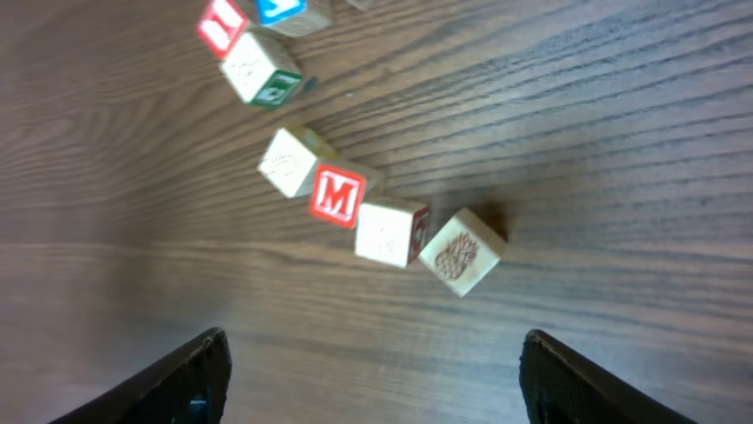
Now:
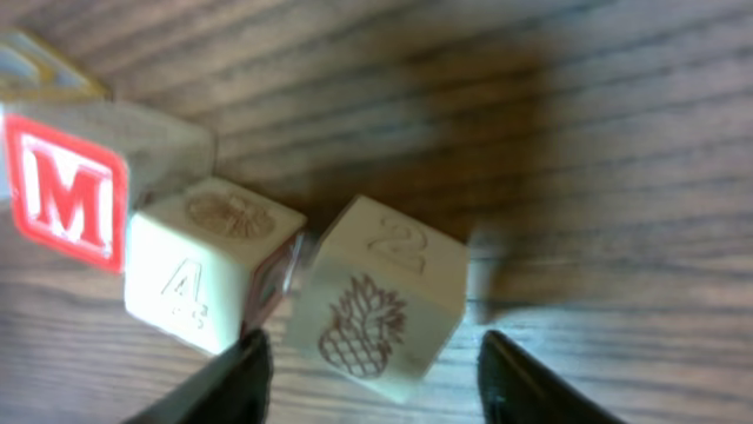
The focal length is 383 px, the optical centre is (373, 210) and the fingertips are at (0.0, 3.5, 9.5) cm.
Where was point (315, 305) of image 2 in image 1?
[441, 241]
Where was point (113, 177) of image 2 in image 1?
[358, 186]
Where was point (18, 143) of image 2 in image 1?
[321, 174]
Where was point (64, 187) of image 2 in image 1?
[335, 191]
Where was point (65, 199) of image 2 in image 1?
[335, 196]
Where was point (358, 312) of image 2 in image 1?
[457, 248]
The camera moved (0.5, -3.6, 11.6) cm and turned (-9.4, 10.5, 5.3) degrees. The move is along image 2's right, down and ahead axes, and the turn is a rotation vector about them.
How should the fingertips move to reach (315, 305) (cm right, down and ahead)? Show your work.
Same point in image 1: (441, 241)
Lens distortion: small
Without the rotation = (441, 241) rotated by (9.4, -10.5, -5.3) degrees = (370, 175)
Disparity in y = 175 - 305 = -130 px
Pixels from centre = 175 - 210 = -35 px
Depth = (focal length * move down - pixels from centre * move ahead) / disparity = (383 * (-3.6) - (-35) * 11.6) / (-130) = (-1378.8 - (-406)) / (-130) = -972.8 / (-130) = 7.5 cm
Right of the camera = (x - centre x) * depth / focal length = (315 - 373) * 7.5 / 383 = -1.1 cm
Down from the camera = (y - centre y) * depth / focal length = (305 - 210) * 7.5 / 383 = 1.9 cm
From the fingertips = (right, down, depth) - fingertips = (-1.1, 1.9, 7.5) - (0.0, 3.5, 9.5) = (-1.1, -1.6, -2.0) cm
Between the fingers? no
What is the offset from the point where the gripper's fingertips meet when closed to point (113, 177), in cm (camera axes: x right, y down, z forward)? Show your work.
Same point in image 1: (358, 186)
Lens distortion: small
Without the rotation = (358, 186) rotated by (9.4, -10.5, -5.3) degrees = (280, 125)
Disparity in x = 280 - 113 = 167 px
Pixels from centre = 280 - 373 = -93 px
Depth = (focal length * move right - pixels from centre * move ahead) / disparity = (383 * 0.5 - (-93) * 11.6) / 167 = (191.5 - (-1078.8)) / 167 = 1270.3 / 167 = 7.6 cm
Right of the camera = (x - centre x) * depth / focal length = (113 - 373) * 7.6 / 383 = -5.2 cm
Down from the camera = (y - centre y) * depth / focal length = (177 - 210) * 7.6 / 383 = -0.7 cm
From the fingertips = (right, down, depth) - fingertips = (-5.2, -0.7, 7.6) - (0.0, 3.5, 9.5) = (-5.2, -4.2, -1.9) cm
Between the fingers? no
